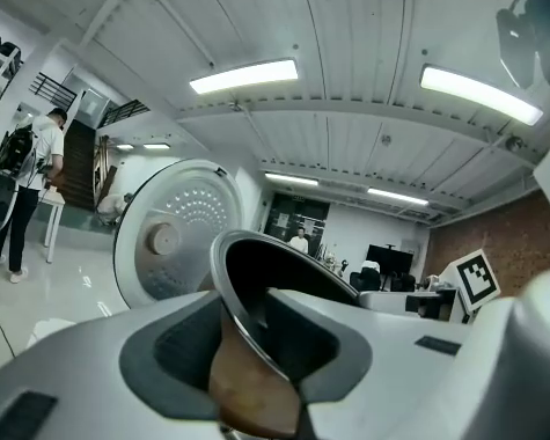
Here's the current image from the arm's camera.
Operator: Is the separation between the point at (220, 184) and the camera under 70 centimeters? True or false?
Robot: true
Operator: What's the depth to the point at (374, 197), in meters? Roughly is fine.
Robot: 4.18 meters.
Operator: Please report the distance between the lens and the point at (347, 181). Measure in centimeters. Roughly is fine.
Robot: Somewhere near 361 centimeters.
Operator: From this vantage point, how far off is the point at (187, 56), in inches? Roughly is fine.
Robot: 55 inches or so.
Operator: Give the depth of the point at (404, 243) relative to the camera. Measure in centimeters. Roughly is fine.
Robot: Roughly 443 centimeters.
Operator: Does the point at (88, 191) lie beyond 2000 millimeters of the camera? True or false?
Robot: true
